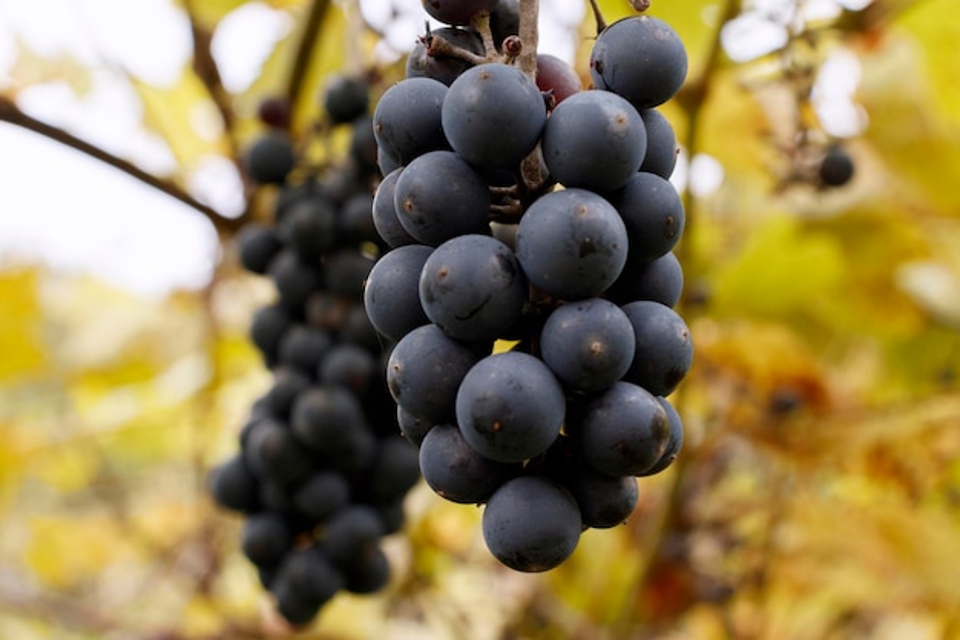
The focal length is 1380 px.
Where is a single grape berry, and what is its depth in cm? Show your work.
Position in the image: (509, 407)
Endpoints: (502, 353), (517, 461)
Apparent size = √((517 − 502)² + (461 − 353)²) = 109 px
Real size ≈ 1.7 cm
Distance from the camera = focal length × real size ÷ apparent size = 1380 × 1.7 ÷ 109 = 21.5 cm
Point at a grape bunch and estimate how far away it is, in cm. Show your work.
Position in the image: (316, 378)
Endpoints: (312, 617), (339, 79)
Apparent size = √((339 − 312)² + (617 − 79)²) = 539 px
Real size ≈ 14.1 cm
Distance from the camera = focal length × real size ÷ apparent size = 1380 × 14.1 ÷ 539 = 36.1 cm
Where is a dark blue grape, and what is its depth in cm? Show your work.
Position in the image: (572, 244)
Endpoints: (526, 211), (618, 275)
Apparent size = √((618 − 526)² + (275 − 211)²) = 112 px
Real size ≈ 1.7 cm
Distance from the camera = focal length × real size ÷ apparent size = 1380 × 1.7 ÷ 112 = 20.9 cm
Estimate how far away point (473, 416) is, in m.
0.212
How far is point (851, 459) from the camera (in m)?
0.477
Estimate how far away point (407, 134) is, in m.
0.227
